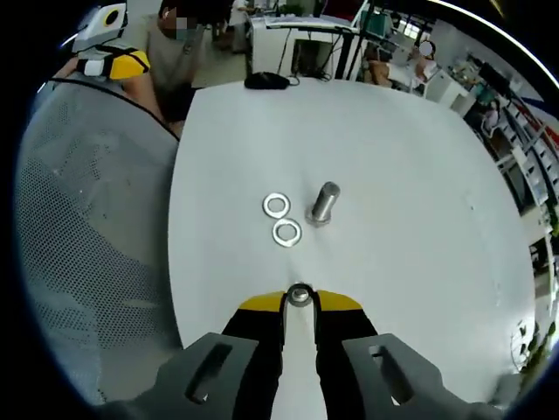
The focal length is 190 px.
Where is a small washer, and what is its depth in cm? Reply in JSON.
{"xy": [274, 196], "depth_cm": 24.6}
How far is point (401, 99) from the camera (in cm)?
47.4
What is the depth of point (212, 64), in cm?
212.6
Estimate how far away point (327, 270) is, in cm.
20.9
